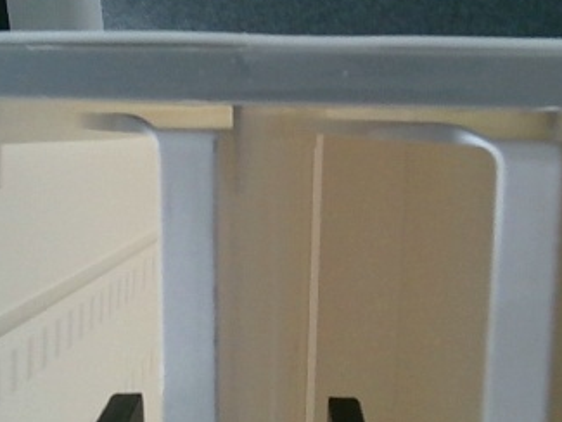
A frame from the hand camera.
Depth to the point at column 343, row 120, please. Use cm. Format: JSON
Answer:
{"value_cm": 13.6}
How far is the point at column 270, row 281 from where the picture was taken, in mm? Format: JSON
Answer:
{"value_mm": 172}
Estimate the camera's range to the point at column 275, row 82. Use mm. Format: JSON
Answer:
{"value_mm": 123}
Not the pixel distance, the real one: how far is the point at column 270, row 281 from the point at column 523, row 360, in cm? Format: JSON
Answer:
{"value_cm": 6.5}
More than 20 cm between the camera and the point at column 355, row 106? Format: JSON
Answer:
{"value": false}
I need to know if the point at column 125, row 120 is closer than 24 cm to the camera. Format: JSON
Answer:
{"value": true}
